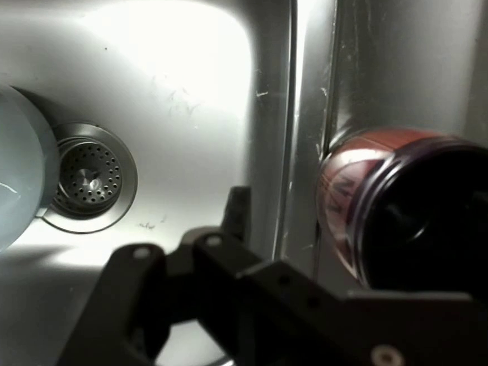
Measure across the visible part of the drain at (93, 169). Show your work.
True size ~ 11.4 cm
Endpoints: (86, 232), (98, 127)
Size in the image = sqrt((98 - 86)**2 + (232 - 127)**2) = 106 px
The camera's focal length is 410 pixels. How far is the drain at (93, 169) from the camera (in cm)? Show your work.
Depth = focal length * true size / size in the image = 410 * 11.4 / 106 = 44.1 cm
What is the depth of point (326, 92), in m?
0.285
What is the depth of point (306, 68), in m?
0.283
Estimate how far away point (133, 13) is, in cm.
41.2
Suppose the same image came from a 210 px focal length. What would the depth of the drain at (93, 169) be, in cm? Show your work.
Depth = focal length * true size / size in the image = 210 * 11.4 / 106 = 22.6 cm
